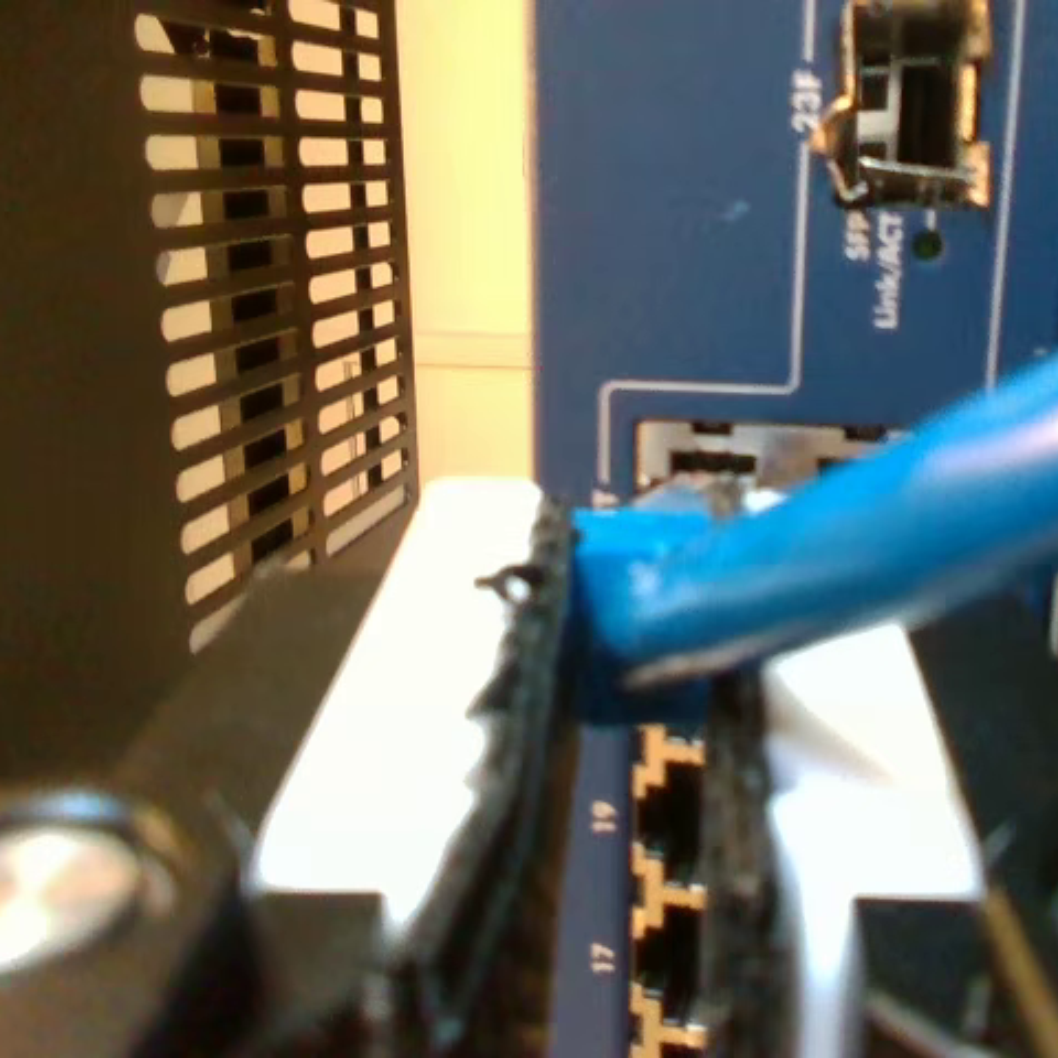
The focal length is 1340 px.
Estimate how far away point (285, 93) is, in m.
0.400
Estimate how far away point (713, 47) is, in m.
0.102
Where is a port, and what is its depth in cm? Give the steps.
Position in the image: (895, 137)
Opposite edges: (834, 103), (979, 103)
Span in the image = 979 - 834 = 145 px
Real span ≈ 1.1 cm
Depth = focal length · real span / span in the image = 1340 · 1.1 / 145 = 10.2 cm
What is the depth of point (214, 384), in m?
0.365
